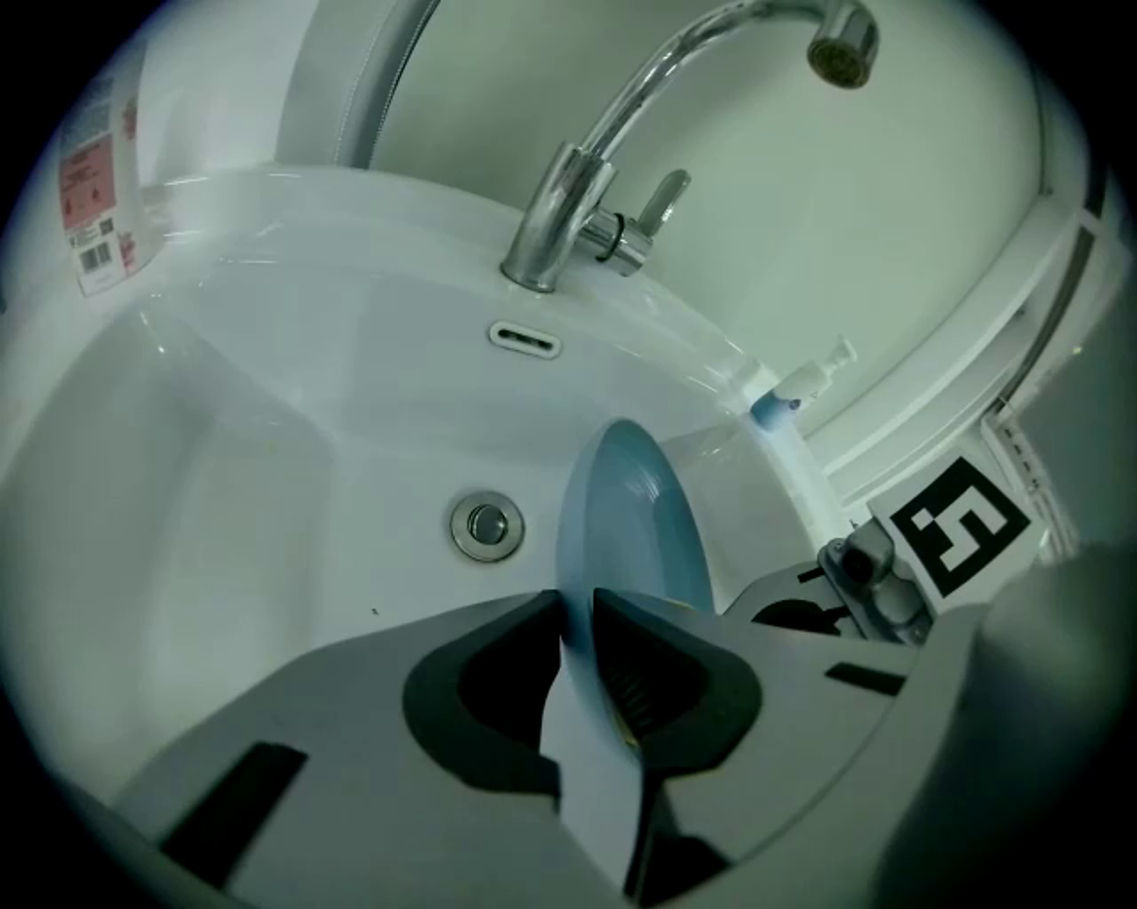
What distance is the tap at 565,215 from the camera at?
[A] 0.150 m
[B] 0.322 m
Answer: A
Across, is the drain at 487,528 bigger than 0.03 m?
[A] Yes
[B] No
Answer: A
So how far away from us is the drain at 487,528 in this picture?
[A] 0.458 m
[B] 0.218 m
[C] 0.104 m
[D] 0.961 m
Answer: B
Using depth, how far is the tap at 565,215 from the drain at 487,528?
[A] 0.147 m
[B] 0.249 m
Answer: B
